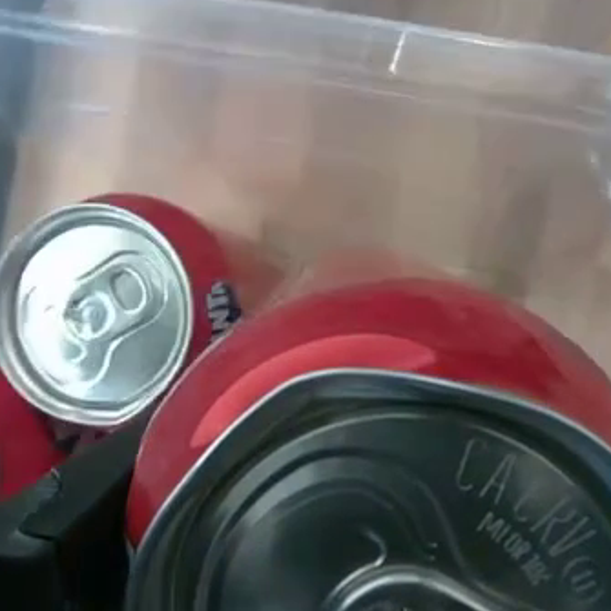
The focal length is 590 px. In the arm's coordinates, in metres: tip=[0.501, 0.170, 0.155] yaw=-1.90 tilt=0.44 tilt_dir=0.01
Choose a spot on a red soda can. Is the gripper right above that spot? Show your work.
Red soda can: at (389, 480)
Where the gripper would land: (373, 424)
Error right in the picture ≈ 0.005 m
Error up in the picture ≈ -0.002 m
Picture right, in the arm's axes = (cos(yaw), sin(yaw)) = (cos(-1.90), sin(-1.90)) = (-0.323, -0.946)
Picture up, in the arm's axes = (-sin(yaw), cos(yaw)) = (0.946, -0.323)
Move = error right × picture right + error up × picture up = 0.005 × (-0.323, -0.946) + (-0.002) × (0.946, -0.323) = (-0.004, -0.004) m
Goal = tip + move = (0.501, 0.170) + (-0.004, -0.004) = (0.497, 0.166) m
Distance to move = √((-0.004)² + (-0.004)²) = 0.006 m
Lined up (within 0.02 m)? 0.006 < 0.02, so yes
